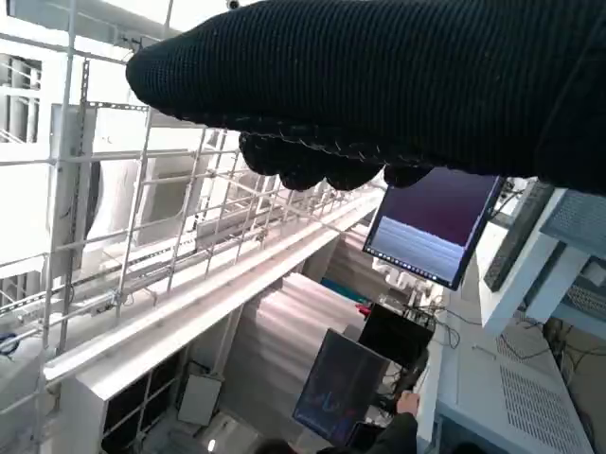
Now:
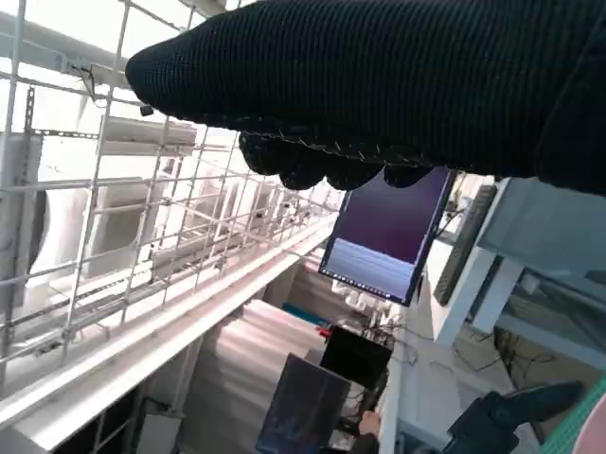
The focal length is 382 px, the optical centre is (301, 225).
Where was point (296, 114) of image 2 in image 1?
on the gripper
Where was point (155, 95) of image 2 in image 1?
on the gripper
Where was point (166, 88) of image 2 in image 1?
on the gripper
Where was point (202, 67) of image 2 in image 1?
on the gripper
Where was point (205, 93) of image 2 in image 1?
on the gripper
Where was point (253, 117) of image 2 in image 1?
on the gripper
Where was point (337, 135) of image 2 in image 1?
on the gripper
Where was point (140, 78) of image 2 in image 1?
on the gripper
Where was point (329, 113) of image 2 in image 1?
on the gripper
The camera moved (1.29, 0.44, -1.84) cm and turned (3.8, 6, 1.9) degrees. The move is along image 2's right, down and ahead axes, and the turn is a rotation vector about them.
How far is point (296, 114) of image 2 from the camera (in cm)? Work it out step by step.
In image 1: it moves with the camera, so can't triangulate
Depth by eye ≈ 6.5 cm
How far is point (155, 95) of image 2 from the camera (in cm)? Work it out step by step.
In image 1: it moves with the camera, so can't triangulate
Depth by eye ≈ 7.6 cm
